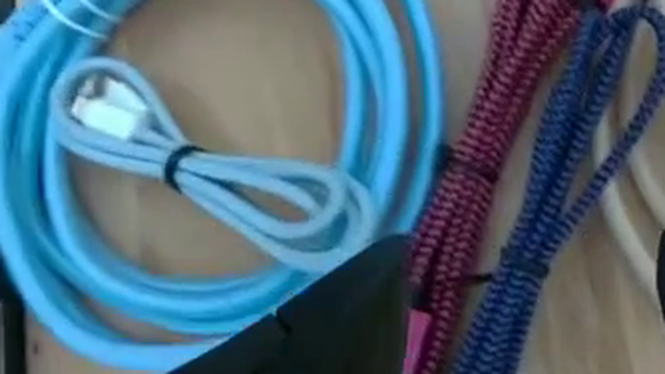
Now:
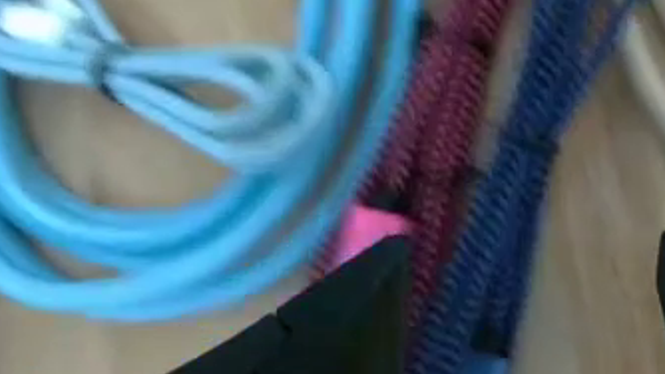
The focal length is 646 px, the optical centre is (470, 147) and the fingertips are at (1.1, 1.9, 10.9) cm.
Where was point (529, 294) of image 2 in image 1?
out of view
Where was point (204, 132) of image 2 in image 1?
[265, 234]
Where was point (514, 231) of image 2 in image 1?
[509, 330]
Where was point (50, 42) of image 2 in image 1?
[121, 136]
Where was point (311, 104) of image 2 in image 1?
[358, 222]
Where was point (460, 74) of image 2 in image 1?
[473, 200]
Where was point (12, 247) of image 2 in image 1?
[75, 306]
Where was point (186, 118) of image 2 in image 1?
[248, 219]
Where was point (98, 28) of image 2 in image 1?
[163, 126]
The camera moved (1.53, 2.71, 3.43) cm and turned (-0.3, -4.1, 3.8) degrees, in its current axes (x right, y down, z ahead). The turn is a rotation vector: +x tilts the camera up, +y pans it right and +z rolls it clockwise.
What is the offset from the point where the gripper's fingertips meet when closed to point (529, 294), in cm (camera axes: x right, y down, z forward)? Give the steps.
In image 1: out of view, so can't triangulate
Estimated depth ≈ 13.1 cm
Right of the camera = (x - centre x) · depth / focal length = (529 - 470) · 13.1 / 646 = 1.2 cm
Down from the camera = (y - centre y) · depth / focal length = (294 - 147) · 13.1 / 646 = 3.0 cm
From the fingertips = (right, down, depth) - fingertips = (1.2, 3.0, 13.1) - (1.1, 1.9, 10.9) = (0.1, 1.1, 2.2) cm
Between the fingers? no
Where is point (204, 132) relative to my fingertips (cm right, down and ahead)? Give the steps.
In image 1: (265, 234)
Lens distortion: small
With the camera's turn undone = (265, 234) rotated by (0.3, 4.1, -3.8) degrees = (321, 241)
Shift in x = 321 - 204 = 117 px
Pixels from centre = 321 - 470 = -149 px
Depth = (focal length · move right - pixels from centre · move ahead) / shift = (646 · 1.53 - (-149) · 3.43) / 117 = (988.38 - (-511.07)) / 117 = 1499.45 / 117 = 12.8 cm
Right of the camera = (x - centre x) · depth / focal length = (204 - 470) · 12.8 / 646 = -5.3 cm
Down from the camera = (y - centre y) · depth / focal length = (132 - 147) · 12.8 / 646 = -0.3 cm
From the fingertips = (right, down, depth) - fingertips = (-5.3, -0.3, 12.8) - (1.1, 1.9, 10.9) = (-6.4, -2.2, 1.9) cm
Between the fingers? no
